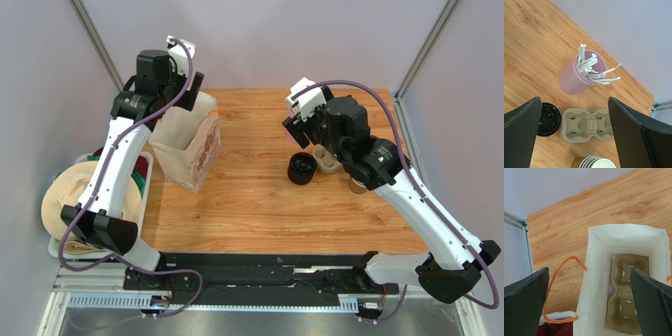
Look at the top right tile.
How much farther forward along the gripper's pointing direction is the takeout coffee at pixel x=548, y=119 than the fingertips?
11.0 centimetres
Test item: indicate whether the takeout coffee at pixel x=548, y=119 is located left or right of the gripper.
left
